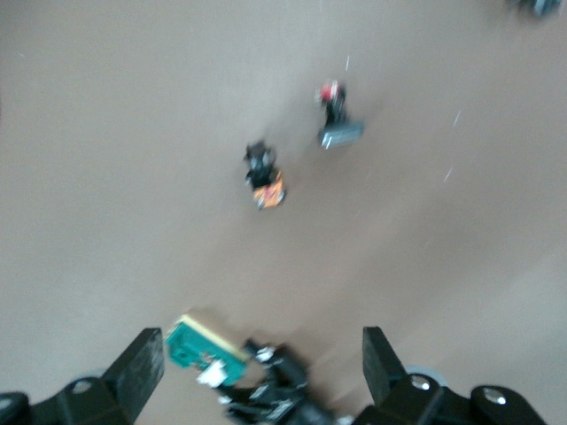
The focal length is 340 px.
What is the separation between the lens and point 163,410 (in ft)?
1.87

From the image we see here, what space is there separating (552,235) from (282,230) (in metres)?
0.36

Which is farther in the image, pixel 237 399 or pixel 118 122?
pixel 237 399

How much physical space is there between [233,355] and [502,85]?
1.644ft

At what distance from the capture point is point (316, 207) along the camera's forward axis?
0.45 metres

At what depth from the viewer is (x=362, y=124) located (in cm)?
40.9

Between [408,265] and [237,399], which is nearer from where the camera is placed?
[408,265]

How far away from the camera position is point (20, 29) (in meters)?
0.39

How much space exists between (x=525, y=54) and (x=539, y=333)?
1.270 feet

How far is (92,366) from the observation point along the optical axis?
1.785 feet

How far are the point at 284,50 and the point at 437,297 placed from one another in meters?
0.39

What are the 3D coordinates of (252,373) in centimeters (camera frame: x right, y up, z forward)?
(-5.3, -25.3, 54.1)

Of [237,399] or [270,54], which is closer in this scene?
[270,54]

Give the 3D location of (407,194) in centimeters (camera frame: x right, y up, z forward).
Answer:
(15.5, 2.5, 43.6)

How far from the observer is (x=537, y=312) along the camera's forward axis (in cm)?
48.6

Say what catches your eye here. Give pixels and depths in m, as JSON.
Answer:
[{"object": "switch", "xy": [197, 347], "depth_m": 0.476}]

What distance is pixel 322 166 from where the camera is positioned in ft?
1.40

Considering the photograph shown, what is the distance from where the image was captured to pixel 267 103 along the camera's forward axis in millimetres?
406
